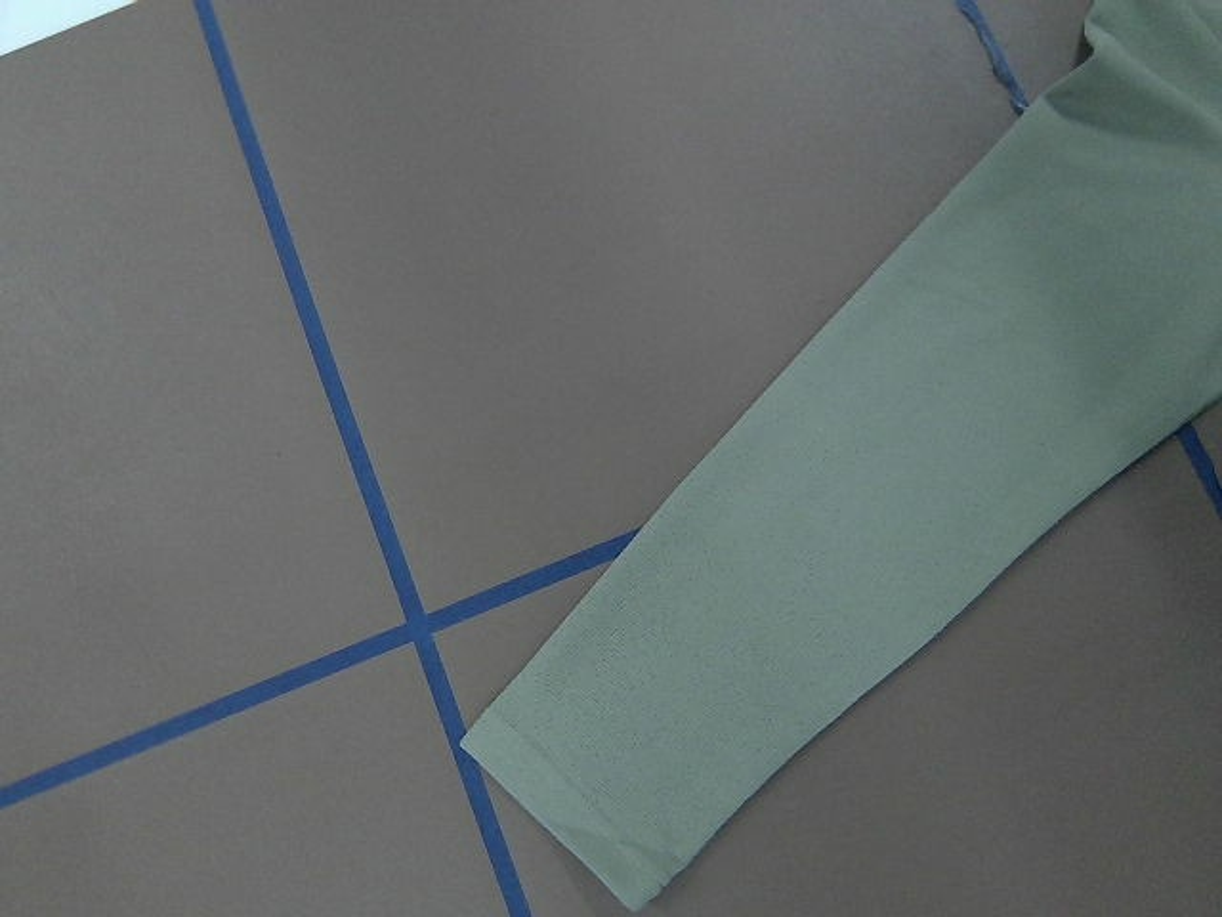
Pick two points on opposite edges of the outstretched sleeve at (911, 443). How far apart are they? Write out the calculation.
Actual size ~ 15.1 cm
Edge pixels: (803, 349), (1030, 545)
Size in the image = sqrt((1030 - 803)**2 + (545 - 349)**2) = 300 px
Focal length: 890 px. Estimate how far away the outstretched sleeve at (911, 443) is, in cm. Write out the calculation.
Depth = focal length * actual size / size in the image = 890 * 15.1 / 300 = 44.8 cm
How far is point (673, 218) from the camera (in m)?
0.485
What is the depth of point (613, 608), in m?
0.452
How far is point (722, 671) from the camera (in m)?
0.445
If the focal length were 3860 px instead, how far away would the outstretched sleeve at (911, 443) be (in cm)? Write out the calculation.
Depth = focal length * actual size / size in the image = 3860 * 15.1 / 300 = 194.3 cm
